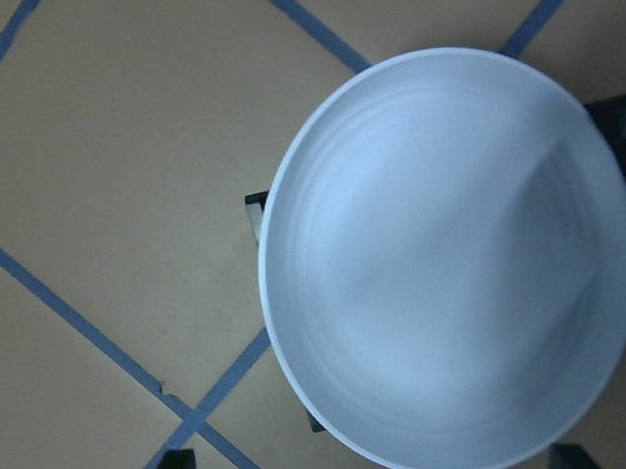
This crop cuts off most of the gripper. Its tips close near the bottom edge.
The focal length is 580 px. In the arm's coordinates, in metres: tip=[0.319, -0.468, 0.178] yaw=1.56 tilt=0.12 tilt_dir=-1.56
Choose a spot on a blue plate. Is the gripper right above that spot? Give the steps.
Blue plate: pixel (445, 262)
Where the gripper would land: (383, 328)
Offset right in the image ≈ 0.033 m
Offset up in the image ≈ 0.033 m
Image right, in the arm's axes = (cos(yaw), sin(yaw)) = (cos(1.56), sin(1.56)) = (0.011, 1.000)
Image up, in the arm's axes = (-sin(yaw), cos(yaw)) = (-1.000, 0.011)
Move = offset right × image right + offset up × image up = 0.033 × (0.011, 1.000) + 0.033 × (-1.000, 0.011) = (-0.033, 0.033) m
Target = tip + move = (0.319, -0.468) + (-0.033, 0.033) = (0.286, -0.435) m
Length of the move = √((-0.033)² + 0.033²) = 0.047 m
Lined up (within 0.02 m)? 0.047 ≥ 0.02, so no
